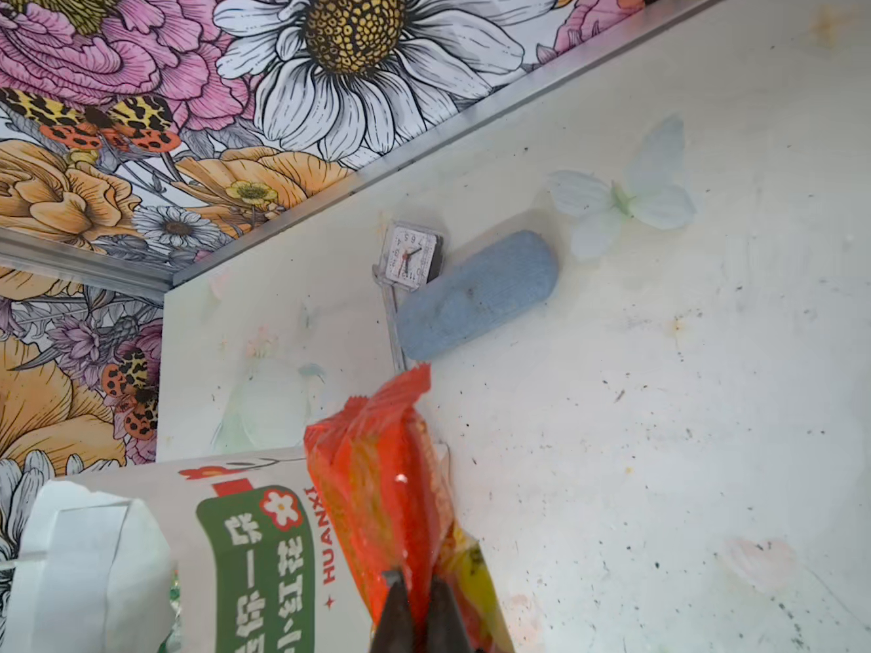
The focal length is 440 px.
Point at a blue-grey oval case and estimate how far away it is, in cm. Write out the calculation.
Pixel: (476, 292)
Endpoints: (398, 339), (553, 252)
Span in pixels = √((553 − 398)² + (339 − 252)²) = 178 px
Real span ≈ 15.8 cm
Depth = focal length × real span / span in pixels = 440 × 15.8 / 178 = 39.1 cm
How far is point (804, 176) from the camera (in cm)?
28.2
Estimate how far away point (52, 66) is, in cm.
39.2
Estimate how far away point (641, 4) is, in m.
0.370
